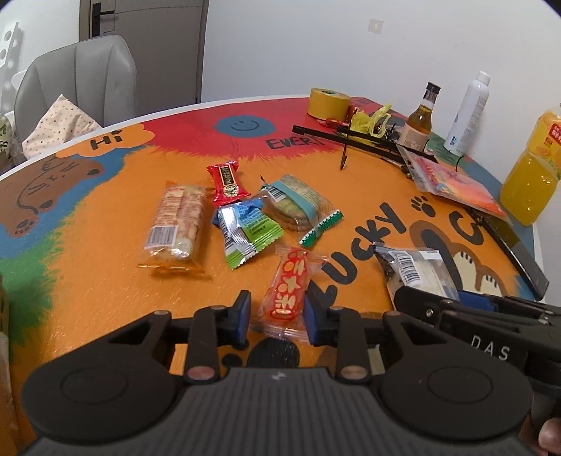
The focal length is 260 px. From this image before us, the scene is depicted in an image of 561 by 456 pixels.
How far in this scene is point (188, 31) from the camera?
4.218 feet

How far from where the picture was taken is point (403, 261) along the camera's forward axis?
17.5cm

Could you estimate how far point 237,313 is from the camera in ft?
0.36

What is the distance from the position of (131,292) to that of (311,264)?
0.464ft

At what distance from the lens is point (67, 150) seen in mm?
284

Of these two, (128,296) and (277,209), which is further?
(277,209)

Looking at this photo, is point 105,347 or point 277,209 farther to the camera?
point 277,209

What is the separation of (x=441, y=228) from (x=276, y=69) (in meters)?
1.08

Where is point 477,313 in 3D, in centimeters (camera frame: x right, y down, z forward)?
(9.6, 3.7, 9.4)

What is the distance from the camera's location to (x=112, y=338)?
7.0 cm

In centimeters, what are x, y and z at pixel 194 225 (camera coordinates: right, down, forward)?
(-6.2, -0.7, 19.0)

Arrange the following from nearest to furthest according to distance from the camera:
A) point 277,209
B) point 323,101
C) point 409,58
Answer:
1. point 277,209
2. point 323,101
3. point 409,58

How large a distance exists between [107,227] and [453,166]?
595 millimetres

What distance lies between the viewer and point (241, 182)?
27.4 centimetres

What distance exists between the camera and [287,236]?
0.23 metres

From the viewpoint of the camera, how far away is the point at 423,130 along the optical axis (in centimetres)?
38.4

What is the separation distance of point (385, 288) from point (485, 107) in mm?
650
